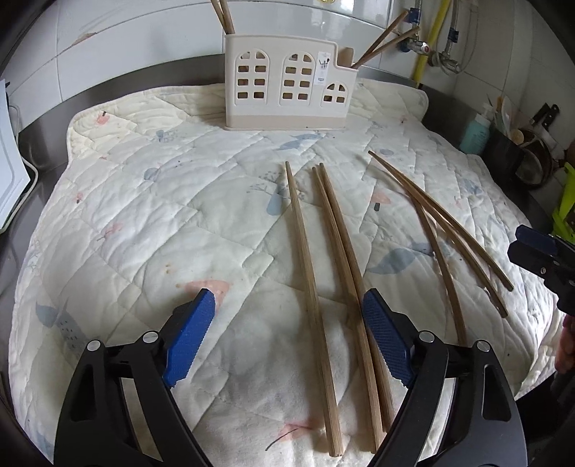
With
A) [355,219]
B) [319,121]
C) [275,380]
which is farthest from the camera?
[319,121]

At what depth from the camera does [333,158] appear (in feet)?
0.81

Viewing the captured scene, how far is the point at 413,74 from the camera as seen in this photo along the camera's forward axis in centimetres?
38.5

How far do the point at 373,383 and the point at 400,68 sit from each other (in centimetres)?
58.5

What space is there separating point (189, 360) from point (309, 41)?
33.2 centimetres

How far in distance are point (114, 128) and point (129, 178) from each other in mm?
167

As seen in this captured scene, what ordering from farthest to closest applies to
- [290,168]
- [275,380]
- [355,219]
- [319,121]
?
[319,121] > [290,168] > [355,219] > [275,380]

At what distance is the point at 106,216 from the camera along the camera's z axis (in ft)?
0.51

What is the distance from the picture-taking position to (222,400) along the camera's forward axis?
0.08m

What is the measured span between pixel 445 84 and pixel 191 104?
661 mm

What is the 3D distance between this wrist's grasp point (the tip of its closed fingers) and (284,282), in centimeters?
0.7

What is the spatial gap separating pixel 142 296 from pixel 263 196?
125mm

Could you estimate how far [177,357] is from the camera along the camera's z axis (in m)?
0.07

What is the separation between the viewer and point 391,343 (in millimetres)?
75

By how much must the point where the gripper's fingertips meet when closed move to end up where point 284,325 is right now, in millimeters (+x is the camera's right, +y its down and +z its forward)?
(-3, 17, -14)

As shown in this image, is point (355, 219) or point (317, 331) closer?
point (317, 331)

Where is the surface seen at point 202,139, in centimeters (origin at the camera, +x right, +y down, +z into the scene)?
(-11.5, -12.2, 25.9)

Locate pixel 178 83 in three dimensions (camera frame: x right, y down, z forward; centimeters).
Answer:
(-18.0, -24.1, 26.7)

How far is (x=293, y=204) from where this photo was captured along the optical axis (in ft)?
0.60

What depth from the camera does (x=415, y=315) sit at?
0.12 metres

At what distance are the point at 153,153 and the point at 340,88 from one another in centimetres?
27.5

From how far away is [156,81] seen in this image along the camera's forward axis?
9.74 inches

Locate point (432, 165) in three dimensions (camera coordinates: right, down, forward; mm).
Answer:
(225, -105, 285)

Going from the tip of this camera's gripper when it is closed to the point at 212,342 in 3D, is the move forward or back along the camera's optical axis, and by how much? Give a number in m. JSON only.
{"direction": "back", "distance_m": 0.026}

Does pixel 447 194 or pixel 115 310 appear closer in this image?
pixel 115 310

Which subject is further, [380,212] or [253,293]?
[380,212]

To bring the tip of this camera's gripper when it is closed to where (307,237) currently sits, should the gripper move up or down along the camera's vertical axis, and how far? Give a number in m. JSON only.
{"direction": "up", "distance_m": 0.031}
